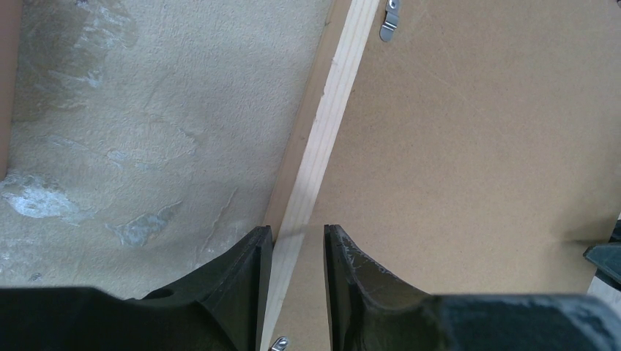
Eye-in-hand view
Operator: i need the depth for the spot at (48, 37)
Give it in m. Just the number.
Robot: 0.111
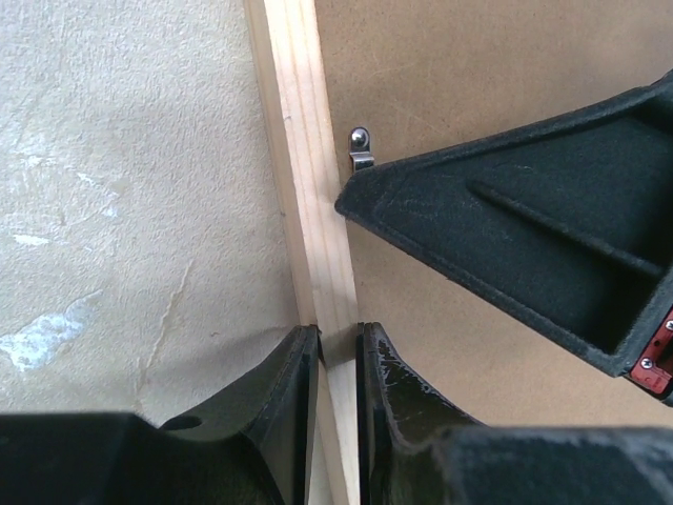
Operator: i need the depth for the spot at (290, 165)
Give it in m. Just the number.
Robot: 0.133
